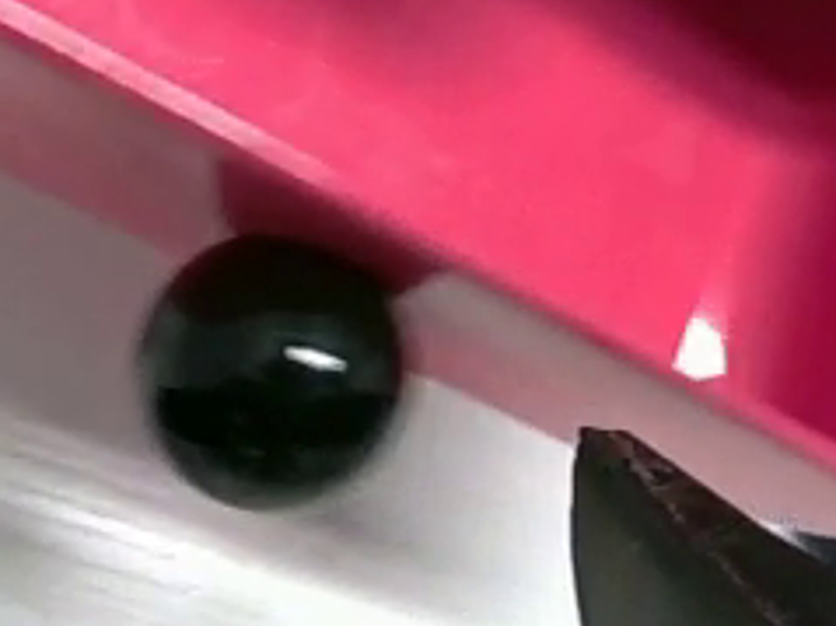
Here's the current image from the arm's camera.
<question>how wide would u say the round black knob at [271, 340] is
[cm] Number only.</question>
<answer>2.8</answer>
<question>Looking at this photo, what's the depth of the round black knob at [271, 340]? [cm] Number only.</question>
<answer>14.3</answer>
